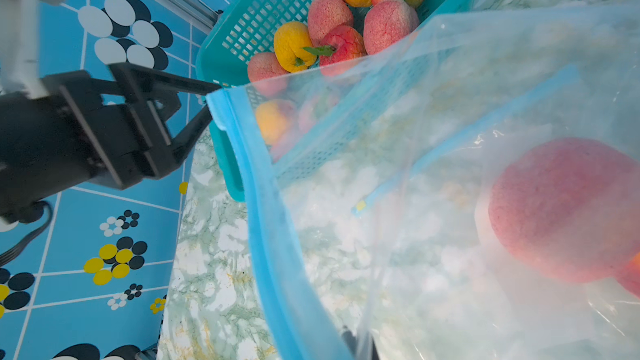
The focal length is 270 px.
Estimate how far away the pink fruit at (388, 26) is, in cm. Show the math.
Actual size ≈ 4.9 cm
Edge pixels: (375, 5), (397, 41)
Size in pixels = √((397 − 375)² + (41 − 5)²) = 42 px
Distance from the camera = focal length × actual size / size in pixels = 270 × 4.9 / 42 = 31.5 cm
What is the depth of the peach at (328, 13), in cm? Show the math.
Actual size ≈ 5.6 cm
Edge pixels: (308, 26), (345, 4)
Size in pixels = √((345 − 308)² + (26 − 4)²) = 43 px
Distance from the camera = focal length × actual size / size in pixels = 270 × 5.6 / 43 = 35.2 cm
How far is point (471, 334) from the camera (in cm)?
27.2
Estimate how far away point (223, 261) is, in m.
0.476
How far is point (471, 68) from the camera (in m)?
0.300
